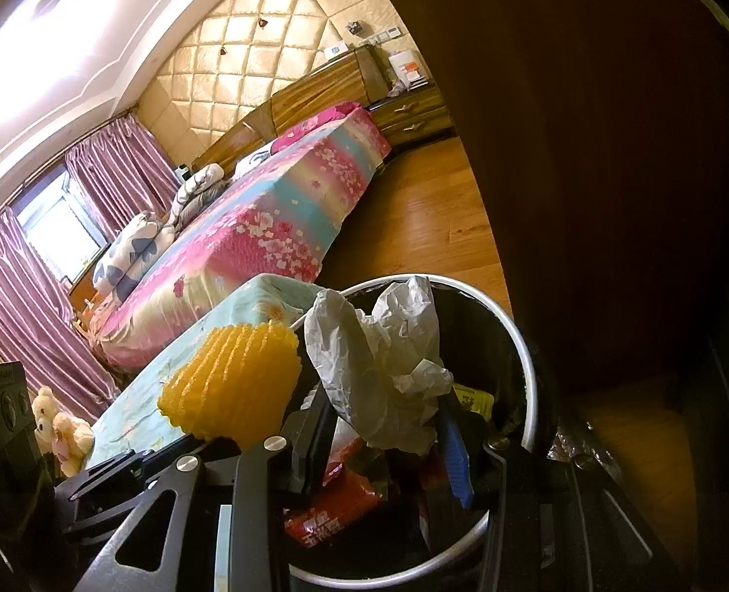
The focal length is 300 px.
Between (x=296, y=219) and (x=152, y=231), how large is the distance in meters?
1.148

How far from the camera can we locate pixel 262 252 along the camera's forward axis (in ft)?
2.759

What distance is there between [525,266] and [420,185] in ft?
4.139

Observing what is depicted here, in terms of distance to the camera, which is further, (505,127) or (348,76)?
(348,76)

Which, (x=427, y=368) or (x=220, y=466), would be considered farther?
(x=427, y=368)

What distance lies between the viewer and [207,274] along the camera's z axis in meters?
0.706

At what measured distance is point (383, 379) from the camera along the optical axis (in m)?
0.098

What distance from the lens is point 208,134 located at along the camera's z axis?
2382mm

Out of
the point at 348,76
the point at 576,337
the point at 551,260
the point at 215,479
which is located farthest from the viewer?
the point at 348,76

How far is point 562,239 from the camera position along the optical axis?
30.8 centimetres

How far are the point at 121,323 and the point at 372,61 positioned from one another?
220.4 centimetres

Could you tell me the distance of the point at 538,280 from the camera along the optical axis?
1.145 feet

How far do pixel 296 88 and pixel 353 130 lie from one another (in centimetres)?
87.5

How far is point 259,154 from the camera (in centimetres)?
211.7

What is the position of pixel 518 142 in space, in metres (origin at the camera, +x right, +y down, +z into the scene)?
(0.151, -0.156, 0.250)

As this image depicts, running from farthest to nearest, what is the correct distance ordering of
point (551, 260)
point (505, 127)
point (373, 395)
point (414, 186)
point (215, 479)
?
1. point (414, 186)
2. point (551, 260)
3. point (505, 127)
4. point (373, 395)
5. point (215, 479)

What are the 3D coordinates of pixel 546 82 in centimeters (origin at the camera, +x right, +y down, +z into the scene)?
(16.5, -20.4, 19.5)

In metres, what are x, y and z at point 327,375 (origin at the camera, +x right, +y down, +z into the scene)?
(-0.012, 0.026, 0.097)

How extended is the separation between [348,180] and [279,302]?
3.562 ft

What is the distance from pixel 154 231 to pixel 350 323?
191.8 cm

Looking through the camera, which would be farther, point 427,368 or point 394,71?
point 394,71

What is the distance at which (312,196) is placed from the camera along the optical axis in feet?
3.618

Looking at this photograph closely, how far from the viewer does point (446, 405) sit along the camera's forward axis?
9.3cm
